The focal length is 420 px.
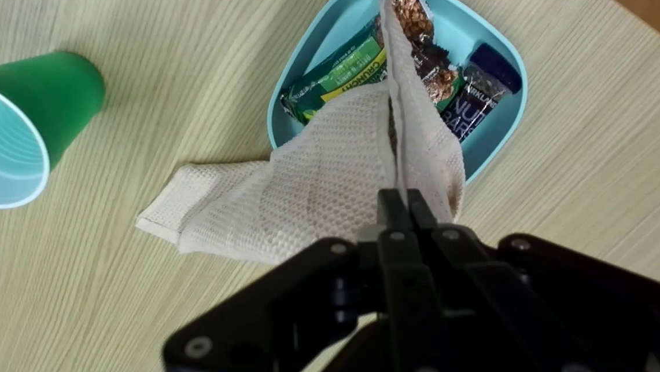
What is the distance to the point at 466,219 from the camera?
0.429 metres

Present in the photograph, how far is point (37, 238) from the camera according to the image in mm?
446

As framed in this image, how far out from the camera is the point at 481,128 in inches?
14.60

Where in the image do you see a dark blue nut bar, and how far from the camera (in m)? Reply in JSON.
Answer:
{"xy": [474, 104], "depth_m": 0.336}

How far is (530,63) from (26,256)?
539mm

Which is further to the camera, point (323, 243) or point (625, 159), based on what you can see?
point (625, 159)

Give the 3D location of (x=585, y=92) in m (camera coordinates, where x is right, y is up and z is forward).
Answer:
(0.217, 0.080, 0.360)

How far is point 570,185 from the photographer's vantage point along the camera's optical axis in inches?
16.04

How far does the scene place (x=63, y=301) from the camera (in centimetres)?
49.4

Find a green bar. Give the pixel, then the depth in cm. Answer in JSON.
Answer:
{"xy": [348, 63], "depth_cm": 31.7}

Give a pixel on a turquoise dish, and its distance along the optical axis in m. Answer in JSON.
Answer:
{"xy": [458, 33], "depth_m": 0.333}

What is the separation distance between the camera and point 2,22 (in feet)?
1.089

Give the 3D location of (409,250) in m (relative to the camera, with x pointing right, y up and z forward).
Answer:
(0.022, -0.017, 0.116)

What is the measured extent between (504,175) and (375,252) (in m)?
0.319

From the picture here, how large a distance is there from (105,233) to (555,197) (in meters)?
0.457

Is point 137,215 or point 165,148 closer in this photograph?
point 165,148

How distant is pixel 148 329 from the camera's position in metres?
0.517

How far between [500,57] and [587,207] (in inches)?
7.65

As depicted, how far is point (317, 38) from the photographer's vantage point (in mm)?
324

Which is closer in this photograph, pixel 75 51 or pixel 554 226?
pixel 75 51
